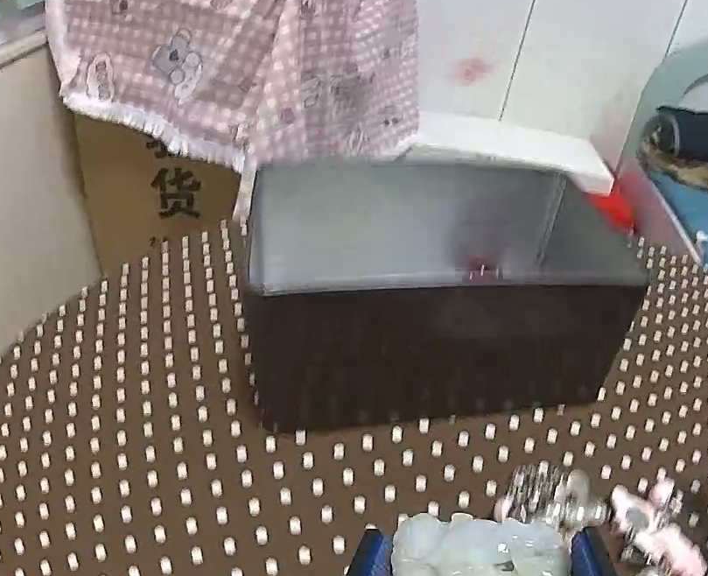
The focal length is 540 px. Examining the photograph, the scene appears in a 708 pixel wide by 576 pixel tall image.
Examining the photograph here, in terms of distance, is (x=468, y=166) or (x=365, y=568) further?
(x=468, y=166)

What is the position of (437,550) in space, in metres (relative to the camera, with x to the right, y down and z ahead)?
(0.017, 0.059, 0.112)

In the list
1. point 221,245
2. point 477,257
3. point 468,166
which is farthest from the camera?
point 221,245

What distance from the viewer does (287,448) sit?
0.198 metres

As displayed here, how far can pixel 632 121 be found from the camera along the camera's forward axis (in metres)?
1.436

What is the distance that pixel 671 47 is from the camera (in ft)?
4.171

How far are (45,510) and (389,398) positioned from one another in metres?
0.144

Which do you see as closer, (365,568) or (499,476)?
(365,568)

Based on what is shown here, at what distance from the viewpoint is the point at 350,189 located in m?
0.246

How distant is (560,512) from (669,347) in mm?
137

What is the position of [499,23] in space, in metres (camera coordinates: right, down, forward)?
(0.353, -0.763, 1.364)

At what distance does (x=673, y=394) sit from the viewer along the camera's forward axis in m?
0.223

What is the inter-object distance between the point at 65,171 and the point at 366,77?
61.6 cm

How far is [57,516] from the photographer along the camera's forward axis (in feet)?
0.557

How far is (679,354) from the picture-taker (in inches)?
9.73

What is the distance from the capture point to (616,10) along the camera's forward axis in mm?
1257

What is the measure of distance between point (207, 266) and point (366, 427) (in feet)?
0.458

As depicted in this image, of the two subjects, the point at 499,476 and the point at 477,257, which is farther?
the point at 477,257

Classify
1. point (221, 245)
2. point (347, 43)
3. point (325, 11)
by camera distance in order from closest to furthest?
point (221, 245), point (325, 11), point (347, 43)

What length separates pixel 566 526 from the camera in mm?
164

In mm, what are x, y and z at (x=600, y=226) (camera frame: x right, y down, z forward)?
(104, -30, 216)

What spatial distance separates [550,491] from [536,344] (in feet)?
0.181

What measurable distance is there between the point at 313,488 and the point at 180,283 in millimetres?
144
